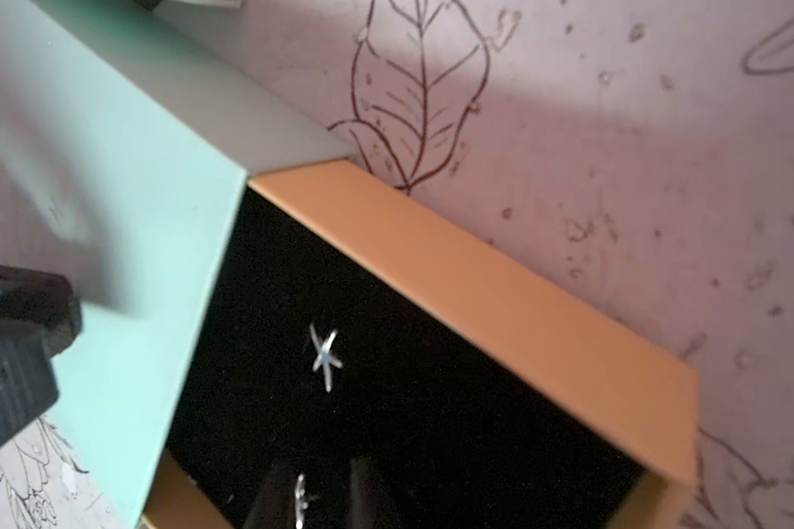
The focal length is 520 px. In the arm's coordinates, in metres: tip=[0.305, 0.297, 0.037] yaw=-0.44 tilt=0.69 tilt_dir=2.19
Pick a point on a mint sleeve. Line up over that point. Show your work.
Mint sleeve: pixel (135, 254)
Going straight down, the gripper lands at: (346, 469)
Error right in the picture ~ -0.041 m
Error up in the picture ~ 0.037 m
Picture right, in the arm's axes = (cos(yaw), sin(yaw)) = (cos(-0.44), sin(-0.44)) = (0.905, -0.426)
Picture up, in the arm's axes = (-sin(yaw), cos(yaw)) = (0.426, 0.905)
Move = error right * picture right + error up * picture up = -0.041 * (0.905, -0.426) + 0.037 * (0.426, 0.905) = (-0.021, 0.051) m
New position = tip + move = (0.305, 0.297) + (-0.021, 0.051) = (0.284, 0.348) m
Distance to move = sqrt((-0.021)**2 + 0.051**2) = 0.055 m
Lined up already (within 0.02 m)? 0.055 >= 0.02, so no
